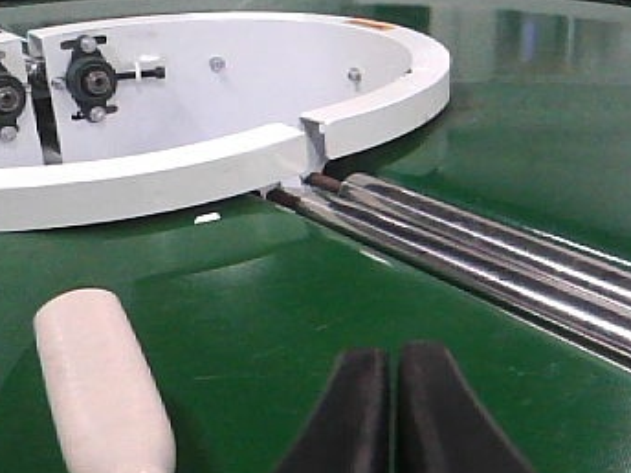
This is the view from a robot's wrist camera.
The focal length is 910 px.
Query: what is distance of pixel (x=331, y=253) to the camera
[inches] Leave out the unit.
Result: 22.9
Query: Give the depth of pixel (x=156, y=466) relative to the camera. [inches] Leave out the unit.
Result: 11.9
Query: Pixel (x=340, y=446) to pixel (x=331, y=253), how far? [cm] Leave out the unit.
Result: 48.1
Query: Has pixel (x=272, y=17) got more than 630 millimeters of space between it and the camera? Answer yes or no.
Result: Yes
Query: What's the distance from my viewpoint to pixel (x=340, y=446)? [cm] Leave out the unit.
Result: 9.9
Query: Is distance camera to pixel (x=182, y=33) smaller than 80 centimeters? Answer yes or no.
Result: No
